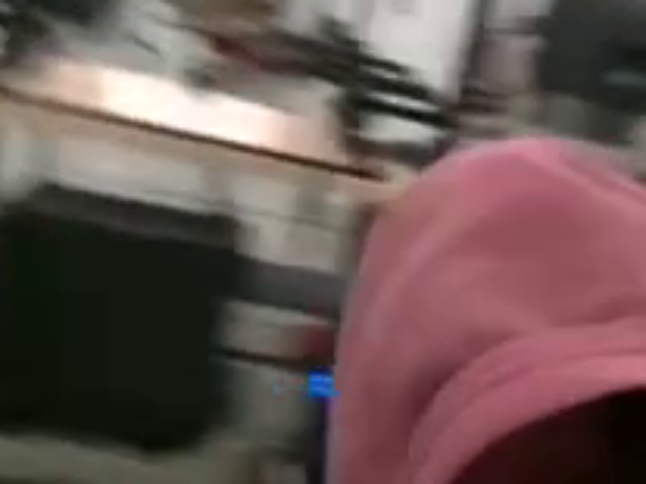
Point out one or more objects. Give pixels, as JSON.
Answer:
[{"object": "maroon cloth", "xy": [572, 385]}]

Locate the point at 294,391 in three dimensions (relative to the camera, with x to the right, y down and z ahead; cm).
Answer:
(-5.8, 34.6, 234.7)

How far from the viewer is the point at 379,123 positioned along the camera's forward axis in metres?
2.288

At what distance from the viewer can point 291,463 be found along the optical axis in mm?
2341

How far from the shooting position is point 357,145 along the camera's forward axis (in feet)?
7.380

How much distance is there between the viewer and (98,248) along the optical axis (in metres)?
2.155

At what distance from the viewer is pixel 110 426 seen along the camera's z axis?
2.278 m

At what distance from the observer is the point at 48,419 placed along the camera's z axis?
2.279m

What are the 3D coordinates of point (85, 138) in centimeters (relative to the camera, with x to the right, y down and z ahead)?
(-43.3, -18.5, 206.3)

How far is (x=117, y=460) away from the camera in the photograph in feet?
7.556

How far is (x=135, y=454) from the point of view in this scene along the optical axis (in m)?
2.311
